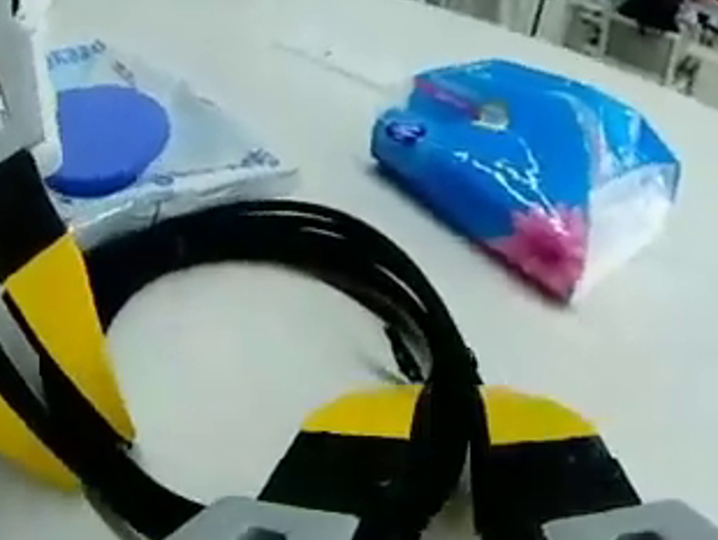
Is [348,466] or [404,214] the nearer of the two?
[348,466]

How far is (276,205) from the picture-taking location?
174 millimetres

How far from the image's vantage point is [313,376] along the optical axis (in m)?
0.149

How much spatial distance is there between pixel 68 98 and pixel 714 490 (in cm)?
33.8

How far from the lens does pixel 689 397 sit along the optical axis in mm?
153

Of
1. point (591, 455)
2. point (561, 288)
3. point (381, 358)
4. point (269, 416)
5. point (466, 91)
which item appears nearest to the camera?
point (591, 455)

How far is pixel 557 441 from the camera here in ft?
0.284

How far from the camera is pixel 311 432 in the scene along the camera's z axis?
95mm

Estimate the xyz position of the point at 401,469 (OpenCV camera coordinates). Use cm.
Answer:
(0.6, 3.6, 8.4)

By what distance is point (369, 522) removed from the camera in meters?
0.072

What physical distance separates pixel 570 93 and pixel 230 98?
0.222 meters

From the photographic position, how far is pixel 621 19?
78.89 inches

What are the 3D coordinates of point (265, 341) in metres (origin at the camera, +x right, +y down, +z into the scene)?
(-0.030, 0.024, 0.157)

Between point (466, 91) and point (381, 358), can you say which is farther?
point (466, 91)

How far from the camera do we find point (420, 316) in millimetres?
154

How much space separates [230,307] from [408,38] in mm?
534

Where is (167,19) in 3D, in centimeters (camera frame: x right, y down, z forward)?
(-23.0, -26.9, 48.1)

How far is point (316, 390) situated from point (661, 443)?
0.113m

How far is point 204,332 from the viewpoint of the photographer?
0.155 meters

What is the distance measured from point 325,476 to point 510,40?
83.3 cm

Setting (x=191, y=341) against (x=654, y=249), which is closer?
(x=191, y=341)

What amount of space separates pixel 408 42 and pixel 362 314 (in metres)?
0.482

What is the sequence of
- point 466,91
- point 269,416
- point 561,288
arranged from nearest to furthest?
point 269,416 → point 561,288 → point 466,91
